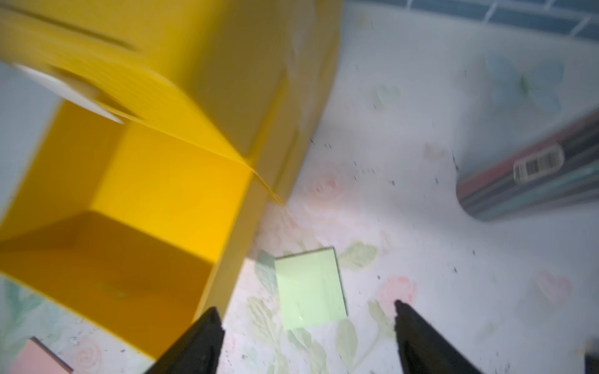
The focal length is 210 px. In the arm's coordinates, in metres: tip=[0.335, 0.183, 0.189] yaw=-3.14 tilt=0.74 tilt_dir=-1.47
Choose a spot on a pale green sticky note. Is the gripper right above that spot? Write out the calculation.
Pale green sticky note: at (310, 295)
Going straight down, the gripper lands at: (316, 276)
Error right in the picture ~ -0.006 m
Error up in the picture ~ -0.021 m
Picture right, in the arm's axes = (cos(yaw), sin(yaw)) = (cos(-3.14), sin(-3.14)) = (-1.000, -0.002)
Picture up, in the arm's axes = (-sin(yaw), cos(yaw)) = (0.002, -1.000)
Move = error right * picture right + error up * picture up = -0.006 * (-1.000, -0.002) + (-0.021) * (0.002, -1.000) = (0.006, 0.021) m
New position = tip + move = (0.335, 0.183) + (0.006, 0.021) = (0.341, 0.204) m
Length of the move = sqrt(0.006**2 + 0.021**2) = 0.022 m
Lined up (within 0.02 m)? 0.022 >= 0.02, so no
